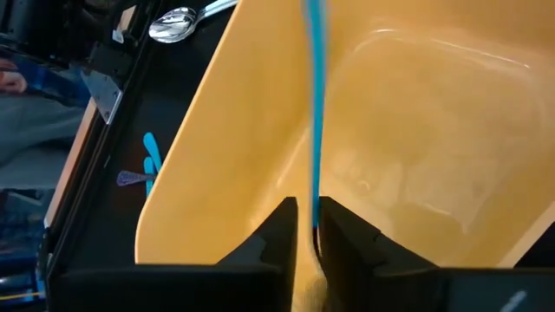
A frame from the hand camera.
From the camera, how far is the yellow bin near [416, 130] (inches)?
5.7 inches
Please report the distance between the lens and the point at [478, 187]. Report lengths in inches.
4.9 inches
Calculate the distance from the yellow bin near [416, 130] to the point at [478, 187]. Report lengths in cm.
3.8 centimetres
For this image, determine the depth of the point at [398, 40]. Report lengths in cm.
15.6 centimetres
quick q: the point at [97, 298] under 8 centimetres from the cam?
Yes
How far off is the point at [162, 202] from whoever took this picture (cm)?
15.5 centimetres
